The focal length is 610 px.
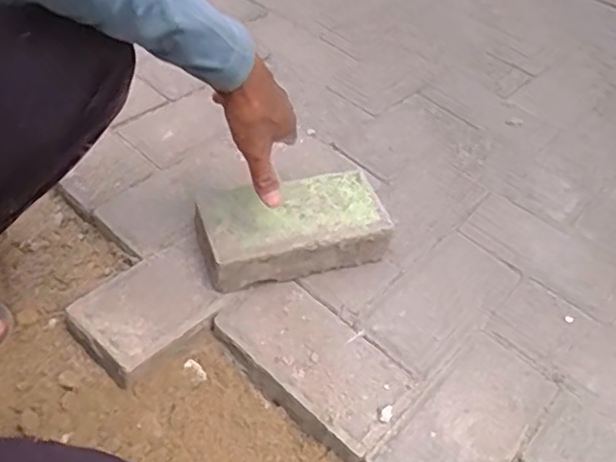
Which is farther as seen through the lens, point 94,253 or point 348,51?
point 348,51

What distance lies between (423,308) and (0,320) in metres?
0.458

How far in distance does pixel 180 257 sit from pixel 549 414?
1.405ft

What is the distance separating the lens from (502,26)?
1143 millimetres

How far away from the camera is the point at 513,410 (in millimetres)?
621

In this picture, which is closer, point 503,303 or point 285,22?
point 503,303

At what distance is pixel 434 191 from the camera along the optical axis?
813mm

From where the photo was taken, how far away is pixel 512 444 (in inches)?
23.50

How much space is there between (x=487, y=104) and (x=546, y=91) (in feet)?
0.415

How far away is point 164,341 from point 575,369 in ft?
1.435

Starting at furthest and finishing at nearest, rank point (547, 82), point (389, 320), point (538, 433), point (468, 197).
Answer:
1. point (547, 82)
2. point (468, 197)
3. point (389, 320)
4. point (538, 433)

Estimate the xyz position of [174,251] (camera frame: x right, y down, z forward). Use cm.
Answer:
(-15.4, 2.4, 69.9)

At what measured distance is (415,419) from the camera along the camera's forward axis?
0.603 metres

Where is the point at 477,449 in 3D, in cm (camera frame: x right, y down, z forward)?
(16.3, 21.1, 58.8)

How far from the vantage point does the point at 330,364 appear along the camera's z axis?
633 mm

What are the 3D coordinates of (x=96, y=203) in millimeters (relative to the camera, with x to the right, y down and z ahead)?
(-264, -35, 752)

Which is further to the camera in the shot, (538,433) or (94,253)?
(94,253)

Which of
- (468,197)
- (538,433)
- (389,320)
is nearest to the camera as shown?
(538,433)

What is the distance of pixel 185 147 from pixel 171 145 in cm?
2.0

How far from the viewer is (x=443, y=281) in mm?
721

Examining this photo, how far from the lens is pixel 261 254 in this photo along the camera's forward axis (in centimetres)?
63.1

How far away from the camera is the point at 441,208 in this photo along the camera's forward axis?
2.597 ft

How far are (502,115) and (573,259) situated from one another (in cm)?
29.1
